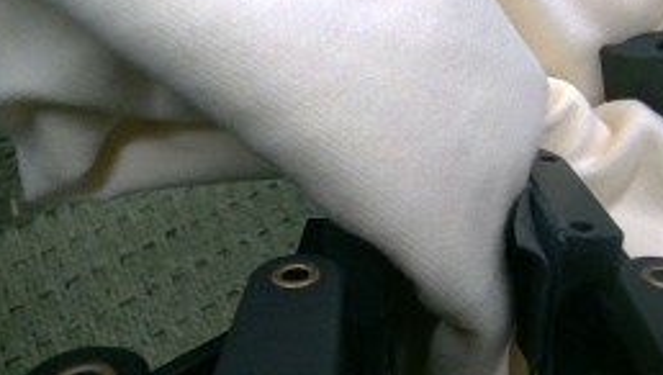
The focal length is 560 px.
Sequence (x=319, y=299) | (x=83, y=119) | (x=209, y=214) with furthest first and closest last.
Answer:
(x=209, y=214)
(x=83, y=119)
(x=319, y=299)

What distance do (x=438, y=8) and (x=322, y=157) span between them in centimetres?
3.0

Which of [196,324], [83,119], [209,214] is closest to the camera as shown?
[83,119]

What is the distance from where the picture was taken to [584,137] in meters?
0.100

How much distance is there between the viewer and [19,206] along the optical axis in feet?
1.117

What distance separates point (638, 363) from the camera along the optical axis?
6.0 cm

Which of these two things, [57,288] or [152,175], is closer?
[152,175]

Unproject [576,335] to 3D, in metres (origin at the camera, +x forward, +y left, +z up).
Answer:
(0.075, -0.035, -0.021)

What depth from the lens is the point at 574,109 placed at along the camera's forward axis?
0.329 ft

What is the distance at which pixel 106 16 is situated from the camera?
7.5 cm

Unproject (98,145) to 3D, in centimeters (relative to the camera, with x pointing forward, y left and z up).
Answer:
(9.8, 3.8, 0.7)

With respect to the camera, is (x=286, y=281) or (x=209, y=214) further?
(x=209, y=214)

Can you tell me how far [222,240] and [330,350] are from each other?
0.848 ft

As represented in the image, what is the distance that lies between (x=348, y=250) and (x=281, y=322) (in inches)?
0.86

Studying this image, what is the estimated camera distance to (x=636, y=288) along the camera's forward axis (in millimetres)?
65

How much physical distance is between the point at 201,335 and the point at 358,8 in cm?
23.0

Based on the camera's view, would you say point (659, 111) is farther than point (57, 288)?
No

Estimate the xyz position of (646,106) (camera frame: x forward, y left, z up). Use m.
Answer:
(0.097, -0.059, 0.015)

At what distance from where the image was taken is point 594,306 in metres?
0.074

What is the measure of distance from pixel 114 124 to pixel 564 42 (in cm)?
8.1

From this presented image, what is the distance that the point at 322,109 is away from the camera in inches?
2.99

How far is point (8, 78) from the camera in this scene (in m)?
0.092
